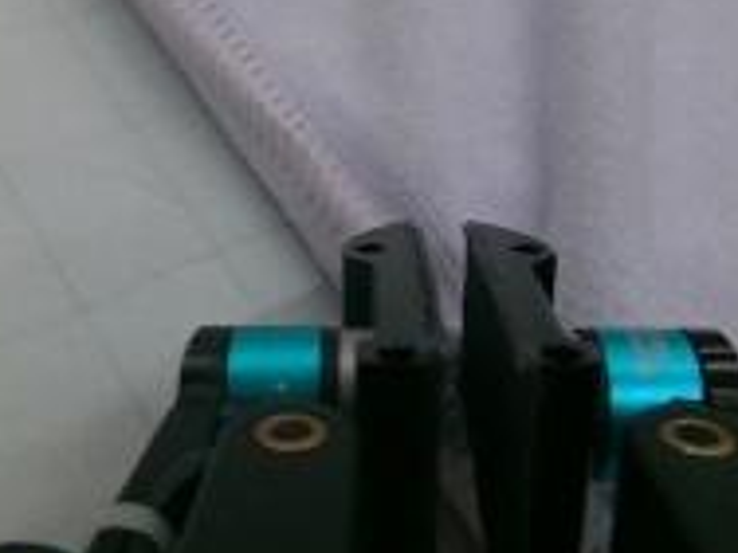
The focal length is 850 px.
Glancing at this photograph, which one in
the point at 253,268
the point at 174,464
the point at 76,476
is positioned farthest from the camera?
the point at 253,268

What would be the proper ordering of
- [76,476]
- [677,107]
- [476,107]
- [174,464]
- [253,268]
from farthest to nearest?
[677,107] > [476,107] > [253,268] > [76,476] > [174,464]

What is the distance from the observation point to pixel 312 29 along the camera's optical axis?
0.138 metres

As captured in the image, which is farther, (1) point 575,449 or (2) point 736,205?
(2) point 736,205

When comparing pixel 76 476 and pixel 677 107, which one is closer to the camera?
pixel 76 476

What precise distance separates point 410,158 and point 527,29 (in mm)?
54

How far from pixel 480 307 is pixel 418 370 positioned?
0.016 meters

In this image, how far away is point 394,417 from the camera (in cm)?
7.5

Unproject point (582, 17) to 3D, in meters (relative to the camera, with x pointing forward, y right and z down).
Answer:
(0.165, 0.042, -0.051)

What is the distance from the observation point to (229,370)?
78 mm

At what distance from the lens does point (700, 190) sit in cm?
15.1

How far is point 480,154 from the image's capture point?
5.14 inches

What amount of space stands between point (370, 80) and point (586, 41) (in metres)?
0.052

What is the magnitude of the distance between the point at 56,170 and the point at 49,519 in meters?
0.048

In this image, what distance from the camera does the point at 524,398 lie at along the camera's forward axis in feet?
0.251

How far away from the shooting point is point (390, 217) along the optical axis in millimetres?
112

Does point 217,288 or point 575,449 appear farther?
point 217,288

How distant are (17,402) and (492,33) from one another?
105 mm

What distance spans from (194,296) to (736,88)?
0.126 m

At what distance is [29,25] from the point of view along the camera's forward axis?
0.127m

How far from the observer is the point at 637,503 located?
0.067 meters

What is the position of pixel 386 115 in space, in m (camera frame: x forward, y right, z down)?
(0.127, 0.003, -0.024)

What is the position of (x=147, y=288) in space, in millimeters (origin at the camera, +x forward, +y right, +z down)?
(110, -29, 1)
